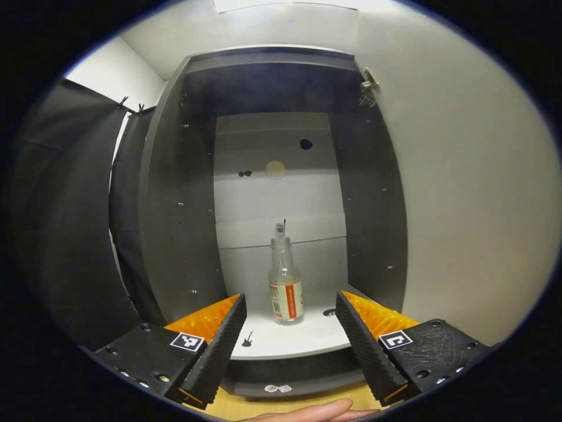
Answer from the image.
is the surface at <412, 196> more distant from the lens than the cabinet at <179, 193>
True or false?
False
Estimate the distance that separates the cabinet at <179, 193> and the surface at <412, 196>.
390mm
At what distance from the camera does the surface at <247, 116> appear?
564mm
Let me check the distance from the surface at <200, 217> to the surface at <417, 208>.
424mm
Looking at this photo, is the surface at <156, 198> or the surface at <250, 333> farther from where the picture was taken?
The surface at <250, 333>
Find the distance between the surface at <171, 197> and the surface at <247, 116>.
464mm
